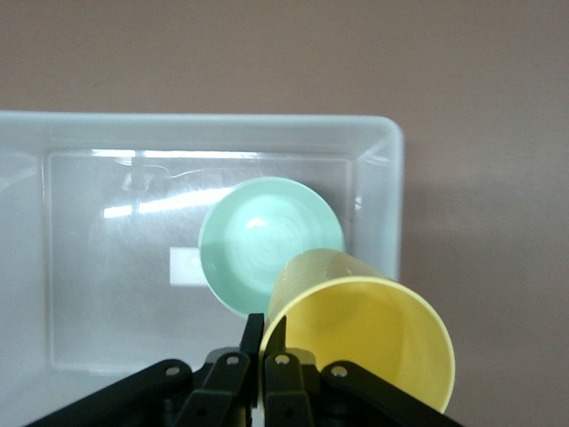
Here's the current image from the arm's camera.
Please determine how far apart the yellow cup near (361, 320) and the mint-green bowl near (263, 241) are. 146 mm
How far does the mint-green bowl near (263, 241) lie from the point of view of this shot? 322 mm
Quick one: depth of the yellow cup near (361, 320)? 197 mm
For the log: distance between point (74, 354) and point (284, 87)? 325 mm
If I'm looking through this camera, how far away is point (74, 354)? 331 mm
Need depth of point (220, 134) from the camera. 267 mm
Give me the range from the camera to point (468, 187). 321 mm
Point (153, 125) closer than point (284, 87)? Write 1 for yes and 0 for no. 1
